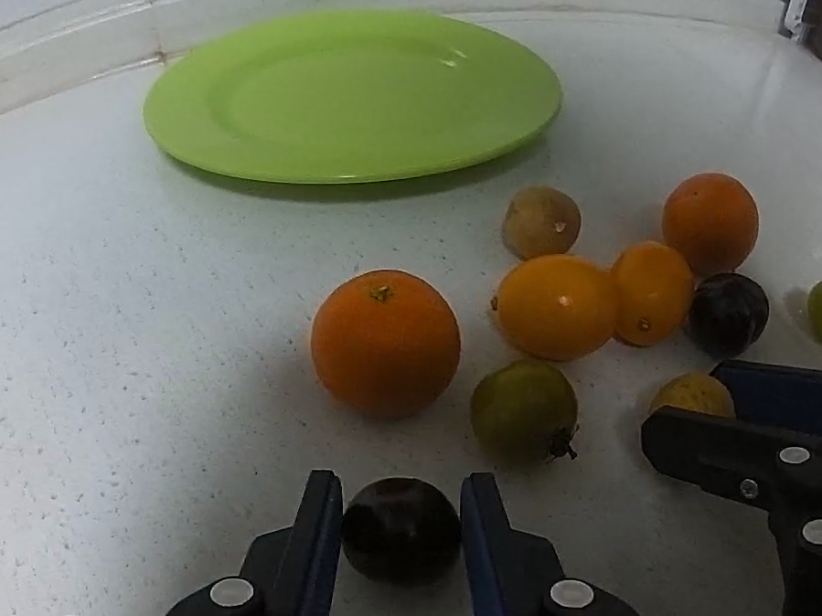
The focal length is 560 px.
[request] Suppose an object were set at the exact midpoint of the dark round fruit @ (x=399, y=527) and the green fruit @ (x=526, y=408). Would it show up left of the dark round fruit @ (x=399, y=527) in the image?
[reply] no
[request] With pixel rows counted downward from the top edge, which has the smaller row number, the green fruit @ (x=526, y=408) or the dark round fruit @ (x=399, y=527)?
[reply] the green fruit
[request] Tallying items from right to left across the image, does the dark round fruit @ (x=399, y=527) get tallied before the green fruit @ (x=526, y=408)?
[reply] no
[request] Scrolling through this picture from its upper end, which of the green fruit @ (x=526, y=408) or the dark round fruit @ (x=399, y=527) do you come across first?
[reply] the green fruit
